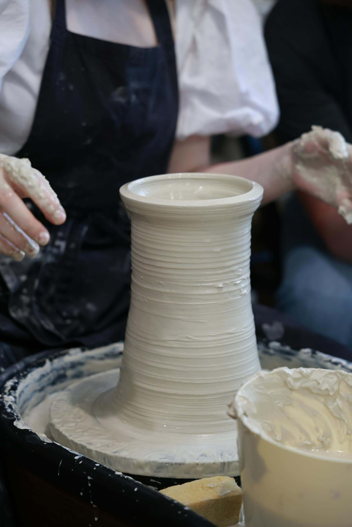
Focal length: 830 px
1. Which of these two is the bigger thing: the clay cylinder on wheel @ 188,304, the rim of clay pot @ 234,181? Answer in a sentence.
For the clay cylinder on wheel @ 188,304 versus the rim of clay pot @ 234,181, the larger object is the clay cylinder on wheel.
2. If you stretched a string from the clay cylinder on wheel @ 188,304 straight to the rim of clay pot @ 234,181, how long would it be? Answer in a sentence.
Going straight from the clay cylinder on wheel @ 188,304 to the rim of clay pot @ 234,181 covers 6.4 in.
